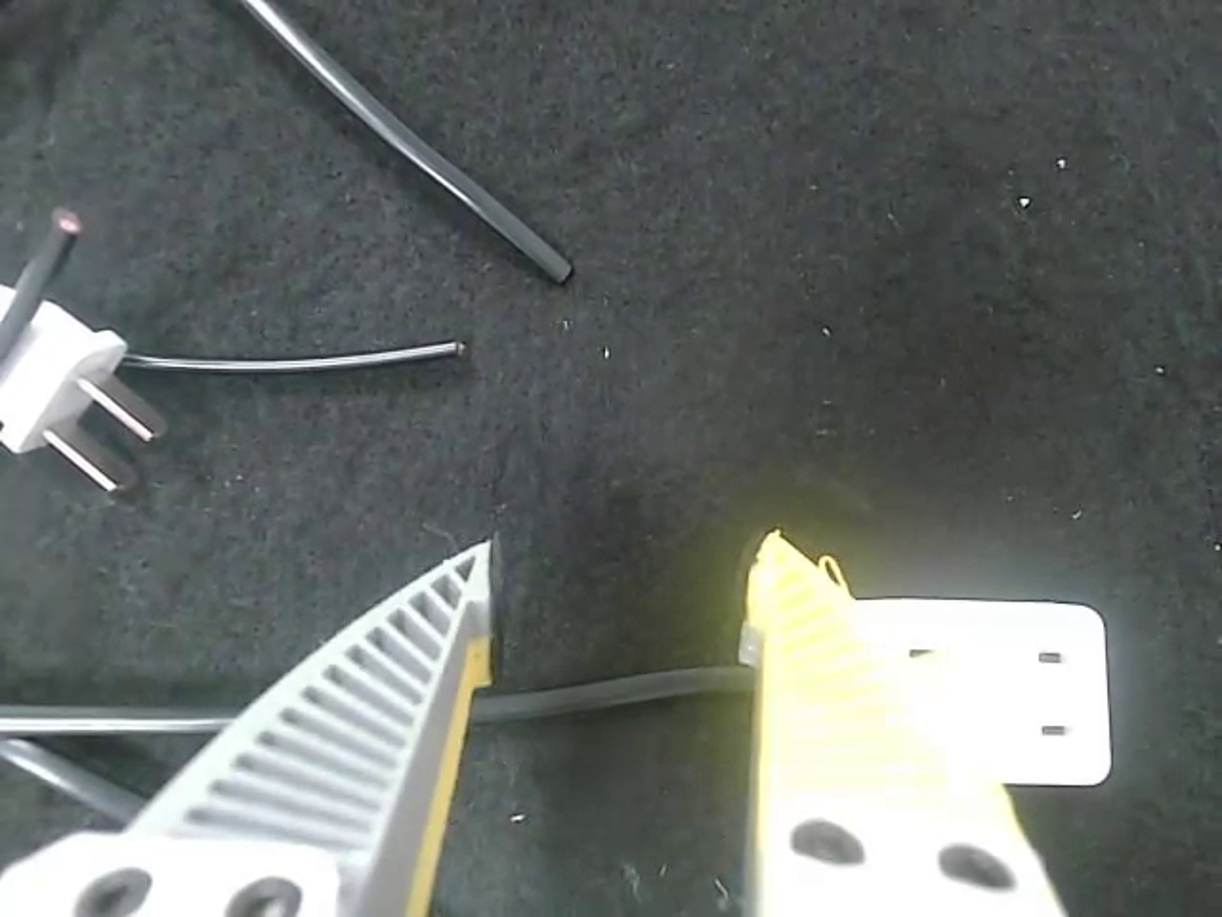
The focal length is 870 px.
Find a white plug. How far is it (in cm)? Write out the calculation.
Location: (58, 371)
Edges: (56, 449), (112, 332)
Size in pixels = √((112 - 56)² + (449 - 332)²) = 130 px
True size ≈ 2.2 cm
Depth = focal length × true size / size in pixels = 870 × 2.2 / 130 = 14.7 cm
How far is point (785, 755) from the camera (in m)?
0.090
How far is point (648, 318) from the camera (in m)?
0.170
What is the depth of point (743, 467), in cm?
16.7
